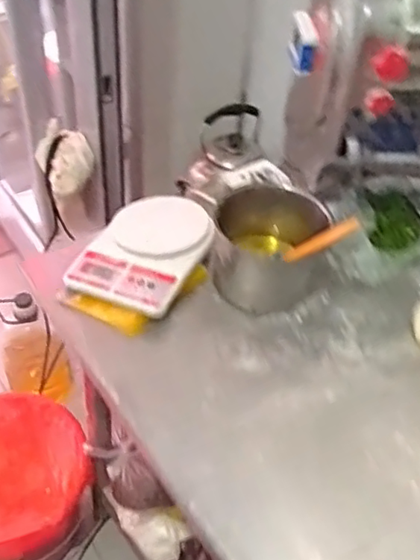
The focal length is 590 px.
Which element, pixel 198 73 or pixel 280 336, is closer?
pixel 280 336

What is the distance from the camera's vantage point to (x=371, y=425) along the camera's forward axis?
0.679m

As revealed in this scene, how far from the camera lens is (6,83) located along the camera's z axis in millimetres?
2221

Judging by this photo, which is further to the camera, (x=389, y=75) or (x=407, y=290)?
(x=407, y=290)

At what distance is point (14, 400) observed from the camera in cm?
120.9

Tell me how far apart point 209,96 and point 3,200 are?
34.22 inches

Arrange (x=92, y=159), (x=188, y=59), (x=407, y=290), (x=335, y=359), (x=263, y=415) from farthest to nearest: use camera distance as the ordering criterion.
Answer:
(x=188, y=59) → (x=92, y=159) → (x=407, y=290) → (x=335, y=359) → (x=263, y=415)

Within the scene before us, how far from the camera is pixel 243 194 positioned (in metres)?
0.814

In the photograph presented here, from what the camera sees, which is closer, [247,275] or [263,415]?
[263,415]

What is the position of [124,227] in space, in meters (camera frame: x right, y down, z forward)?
(-0.124, -0.075, 0.855)

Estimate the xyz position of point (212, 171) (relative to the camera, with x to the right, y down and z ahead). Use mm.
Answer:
(6, -261, 1435)

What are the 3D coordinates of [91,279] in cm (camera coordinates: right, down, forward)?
(-16.0, 0.0, 79.0)

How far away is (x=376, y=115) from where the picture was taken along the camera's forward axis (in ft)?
2.287

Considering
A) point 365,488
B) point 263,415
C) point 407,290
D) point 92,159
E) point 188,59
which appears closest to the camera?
point 365,488

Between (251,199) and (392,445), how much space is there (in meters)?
0.366

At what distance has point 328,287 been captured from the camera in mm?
861

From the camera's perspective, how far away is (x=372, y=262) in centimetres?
85.6

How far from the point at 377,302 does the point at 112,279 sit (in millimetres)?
360

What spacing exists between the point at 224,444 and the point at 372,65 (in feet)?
1.490

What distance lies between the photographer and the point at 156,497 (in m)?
1.079

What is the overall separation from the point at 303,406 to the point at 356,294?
7.93 inches

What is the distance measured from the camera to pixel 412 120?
88.4 centimetres

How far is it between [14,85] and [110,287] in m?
1.734
